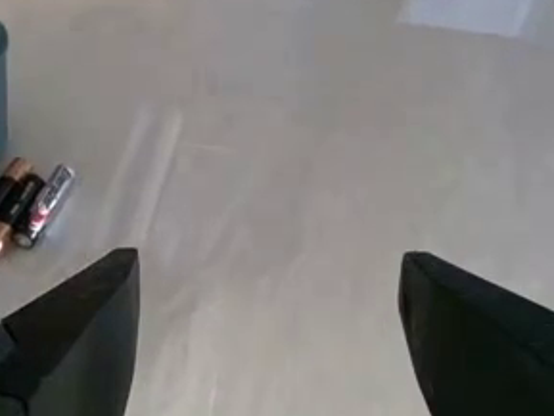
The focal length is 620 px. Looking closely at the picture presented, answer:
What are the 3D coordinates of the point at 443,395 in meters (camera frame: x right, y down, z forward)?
(0.023, 0.027, 0.094)

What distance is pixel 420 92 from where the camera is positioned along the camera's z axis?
35.4 centimetres

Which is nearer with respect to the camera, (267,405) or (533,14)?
(267,405)

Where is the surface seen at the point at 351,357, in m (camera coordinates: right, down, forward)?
(0.026, 0.054, 0.234)

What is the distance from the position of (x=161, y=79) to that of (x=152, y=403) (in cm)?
18.7

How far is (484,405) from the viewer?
3.30 inches

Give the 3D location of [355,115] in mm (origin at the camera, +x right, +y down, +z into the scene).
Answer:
(40, -49, 332)

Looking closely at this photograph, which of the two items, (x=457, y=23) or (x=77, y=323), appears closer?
(x=77, y=323)

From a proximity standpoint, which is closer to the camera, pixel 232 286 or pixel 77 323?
pixel 77 323

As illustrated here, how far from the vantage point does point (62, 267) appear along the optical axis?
24.2 centimetres

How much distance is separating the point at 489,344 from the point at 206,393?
0.499 feet

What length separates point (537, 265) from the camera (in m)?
0.278

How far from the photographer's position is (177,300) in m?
0.240

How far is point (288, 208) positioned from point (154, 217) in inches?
2.35

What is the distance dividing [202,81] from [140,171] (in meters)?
0.079

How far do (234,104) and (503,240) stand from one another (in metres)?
0.144

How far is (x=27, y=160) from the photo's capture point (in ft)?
0.919

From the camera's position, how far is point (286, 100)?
0.334 metres

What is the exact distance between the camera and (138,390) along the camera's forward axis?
8.38 inches

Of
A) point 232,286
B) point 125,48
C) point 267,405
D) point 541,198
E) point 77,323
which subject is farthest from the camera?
point 125,48

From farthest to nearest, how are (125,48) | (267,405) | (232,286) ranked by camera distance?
(125,48), (232,286), (267,405)

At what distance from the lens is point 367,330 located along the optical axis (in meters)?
0.243

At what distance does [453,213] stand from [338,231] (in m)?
0.056
